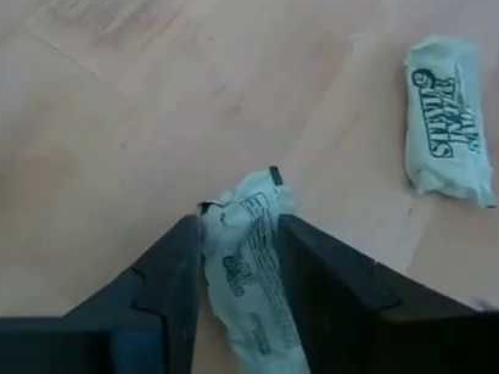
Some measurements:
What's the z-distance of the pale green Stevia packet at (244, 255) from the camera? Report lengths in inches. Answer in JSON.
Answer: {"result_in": 3.7}
